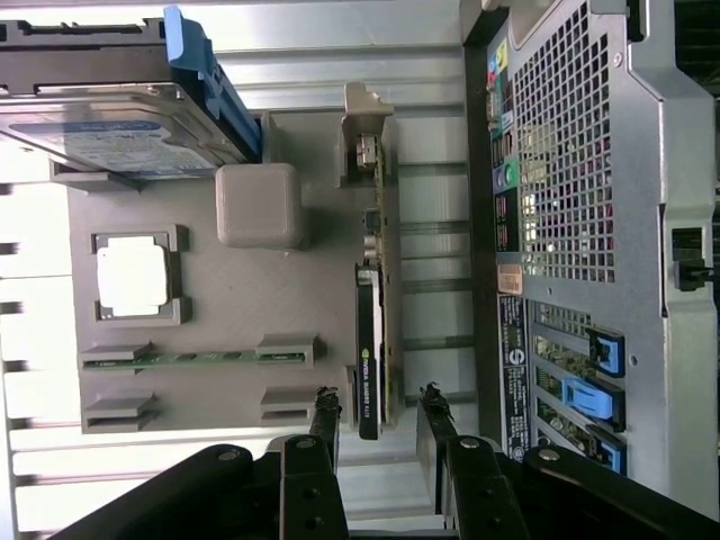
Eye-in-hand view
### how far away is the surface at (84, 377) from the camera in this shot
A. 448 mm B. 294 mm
B. 294 mm

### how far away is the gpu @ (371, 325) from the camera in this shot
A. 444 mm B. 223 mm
B. 223 mm

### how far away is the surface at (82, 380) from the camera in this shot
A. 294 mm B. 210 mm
A. 294 mm

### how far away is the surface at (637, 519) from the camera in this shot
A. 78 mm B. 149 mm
A. 78 mm

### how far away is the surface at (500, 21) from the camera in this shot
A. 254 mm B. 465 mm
A. 254 mm

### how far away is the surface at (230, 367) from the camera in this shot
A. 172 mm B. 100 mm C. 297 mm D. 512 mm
C. 297 mm

